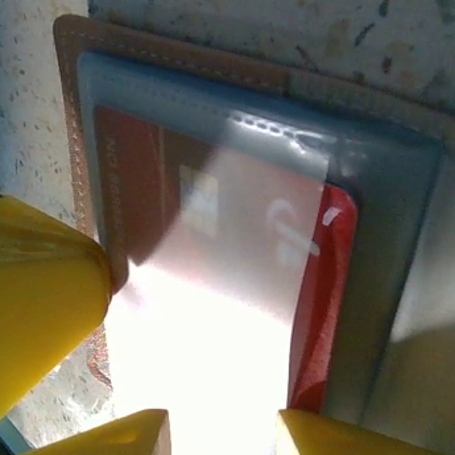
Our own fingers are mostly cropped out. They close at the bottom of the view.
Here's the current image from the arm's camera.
### Does the red plastic credit card seen at [327, 264] appear on the left or right relative to the tool tip? Tell me briefly.
That's right.

### In the hand cam, gripper up or down to aim squarely at the red plastic credit card seen at [327, 264]? Tell me briefly.
Shift up.

